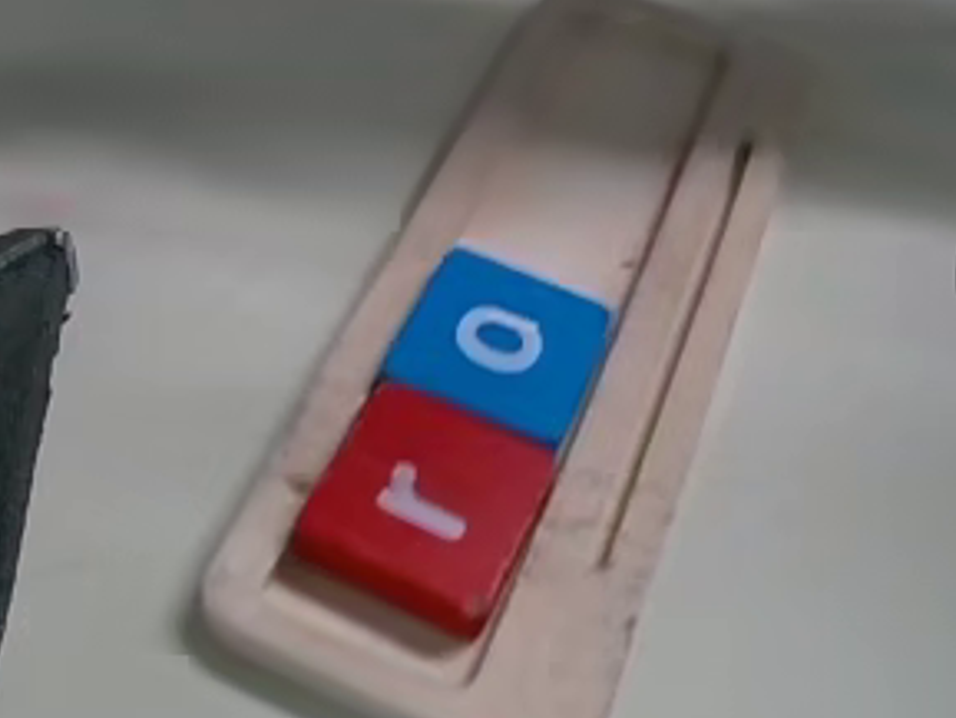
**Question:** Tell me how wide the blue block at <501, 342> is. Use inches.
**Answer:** 1.2 inches.

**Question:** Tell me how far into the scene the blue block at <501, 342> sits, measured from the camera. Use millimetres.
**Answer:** 213 millimetres.

